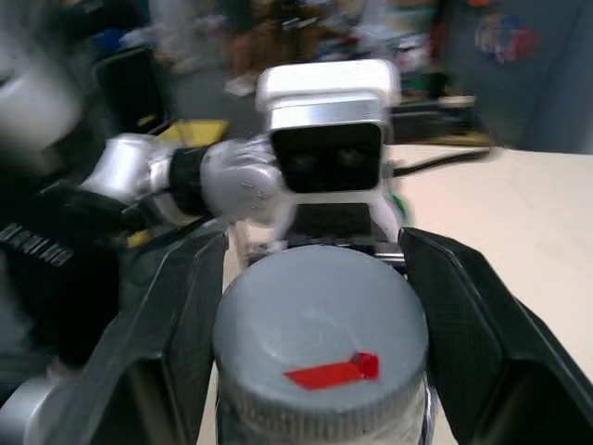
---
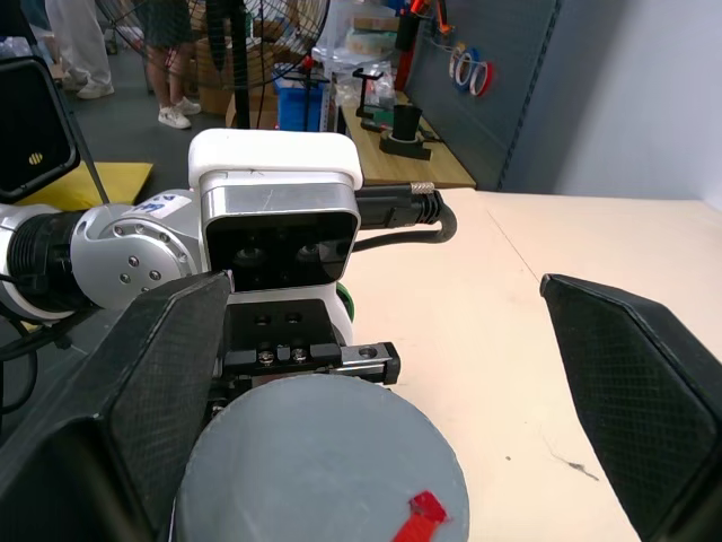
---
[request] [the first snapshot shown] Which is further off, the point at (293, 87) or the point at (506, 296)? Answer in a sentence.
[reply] It's the point at (293, 87).
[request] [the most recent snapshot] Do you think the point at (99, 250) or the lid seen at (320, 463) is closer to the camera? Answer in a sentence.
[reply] That would be the lid seen at (320, 463).
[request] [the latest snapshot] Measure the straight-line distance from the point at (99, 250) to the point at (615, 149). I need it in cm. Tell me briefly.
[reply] approx 97.7 centimetres
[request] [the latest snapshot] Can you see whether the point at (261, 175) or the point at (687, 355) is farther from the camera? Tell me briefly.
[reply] Probably the point at (261, 175).
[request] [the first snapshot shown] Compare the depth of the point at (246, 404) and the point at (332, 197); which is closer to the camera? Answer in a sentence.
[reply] The point at (246, 404) sits closer.
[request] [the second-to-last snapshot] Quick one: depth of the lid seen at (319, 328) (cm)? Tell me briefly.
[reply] Maybe 7.6 centimetres.
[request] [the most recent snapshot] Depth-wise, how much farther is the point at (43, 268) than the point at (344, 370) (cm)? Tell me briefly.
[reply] 8.6 centimetres more distance.
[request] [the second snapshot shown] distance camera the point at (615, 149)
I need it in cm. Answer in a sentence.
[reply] The point at (615, 149) sits about 90.0 centimetres away.
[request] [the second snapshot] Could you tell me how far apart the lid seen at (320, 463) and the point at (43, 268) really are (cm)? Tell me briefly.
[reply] About 22.1 centimetres, straight-line.
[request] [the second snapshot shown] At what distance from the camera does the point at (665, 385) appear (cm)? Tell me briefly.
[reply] Maybe 6.3 centimetres.
